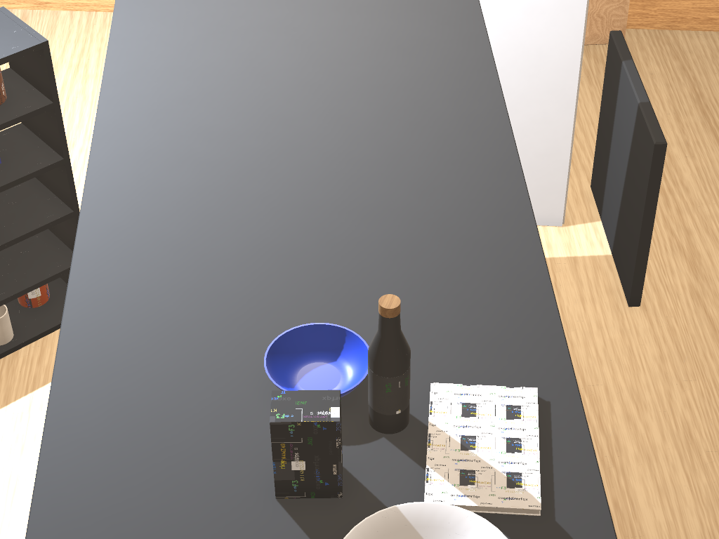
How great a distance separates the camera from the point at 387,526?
70.64 inches

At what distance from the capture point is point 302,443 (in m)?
1.776

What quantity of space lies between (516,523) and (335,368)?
15.31 inches

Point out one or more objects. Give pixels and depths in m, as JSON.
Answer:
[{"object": "book", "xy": [484, 448], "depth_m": 1.898}, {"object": "bottle", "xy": [389, 370], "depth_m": 1.857}]

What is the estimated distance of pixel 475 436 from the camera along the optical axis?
191.7 centimetres

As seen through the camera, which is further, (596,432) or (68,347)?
(596,432)

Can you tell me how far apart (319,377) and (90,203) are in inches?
23.94

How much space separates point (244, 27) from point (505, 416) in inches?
48.63

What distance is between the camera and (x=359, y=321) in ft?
6.971

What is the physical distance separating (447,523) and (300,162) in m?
0.883

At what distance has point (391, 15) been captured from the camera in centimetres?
286.6

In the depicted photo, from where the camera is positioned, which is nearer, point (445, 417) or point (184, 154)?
point (445, 417)

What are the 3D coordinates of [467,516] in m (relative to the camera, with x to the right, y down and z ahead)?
(0.146, 0.332, 1.799)

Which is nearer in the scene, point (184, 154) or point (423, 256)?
point (423, 256)

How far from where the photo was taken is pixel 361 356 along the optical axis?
2.027 meters

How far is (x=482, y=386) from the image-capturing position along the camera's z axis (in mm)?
1993

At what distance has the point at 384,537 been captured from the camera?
178.4 centimetres

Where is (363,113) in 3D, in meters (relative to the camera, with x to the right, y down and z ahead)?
(0.007, -0.302, 2.580)
